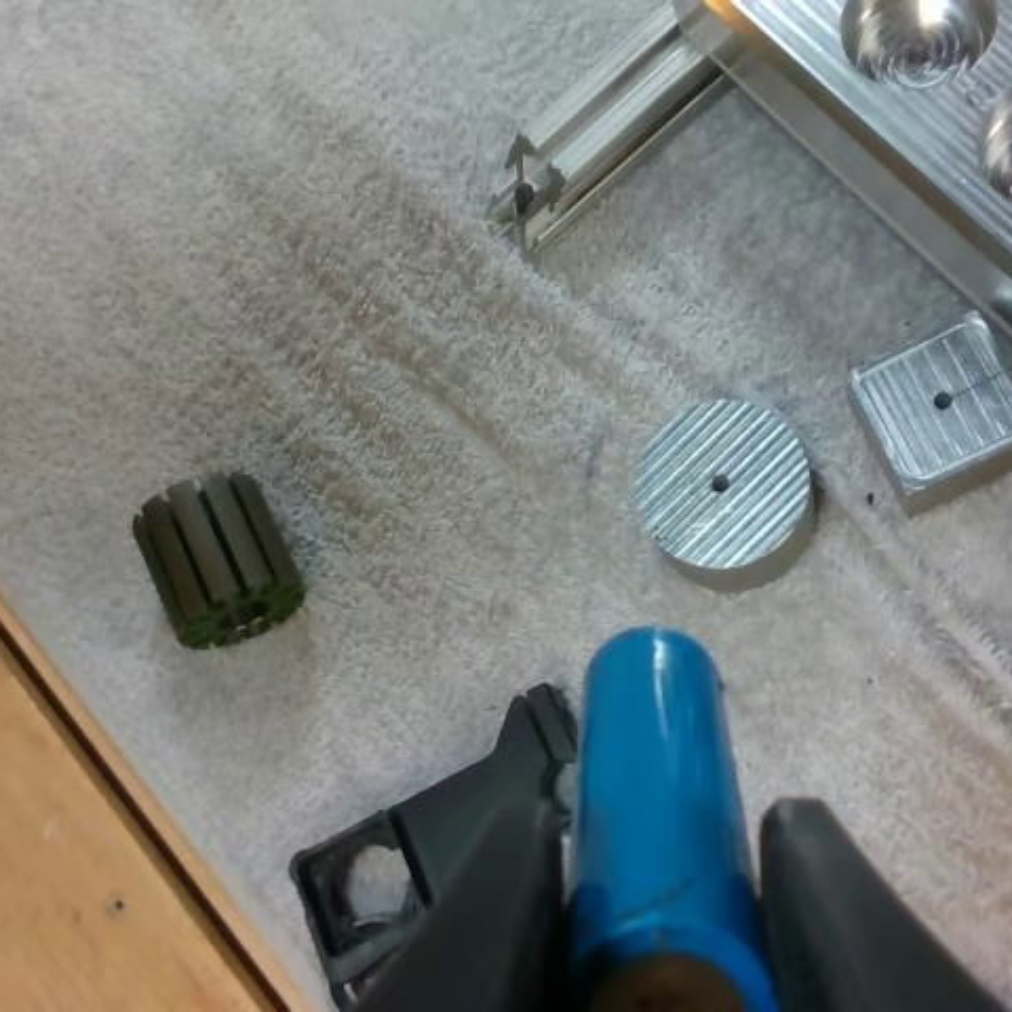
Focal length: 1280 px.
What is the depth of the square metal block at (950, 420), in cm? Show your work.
Physical span ~ 4.0 cm
Edges: (914, 346), (979, 478)
Span in the image = sqrt((979 - 914)**2 + (478 - 346)**2) = 147 px
Distance = focal length * physical span / span in the image = 1280 * 4.0 / 147 = 34.8 cm
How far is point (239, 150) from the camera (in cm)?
45.9
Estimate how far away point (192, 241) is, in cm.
45.4
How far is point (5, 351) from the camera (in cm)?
46.2
